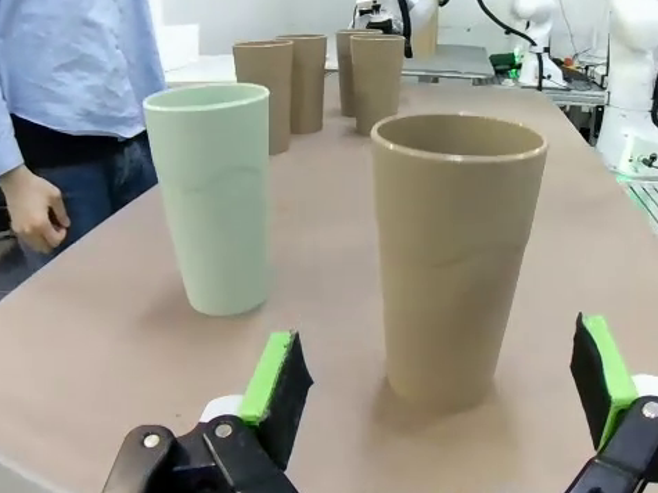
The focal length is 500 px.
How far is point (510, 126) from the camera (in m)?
0.273
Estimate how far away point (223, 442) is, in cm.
8.4
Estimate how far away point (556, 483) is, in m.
0.219
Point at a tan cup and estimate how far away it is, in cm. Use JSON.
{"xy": [456, 176], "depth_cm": 21.2}
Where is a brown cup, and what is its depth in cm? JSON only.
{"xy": [378, 56], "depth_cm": 76.2}
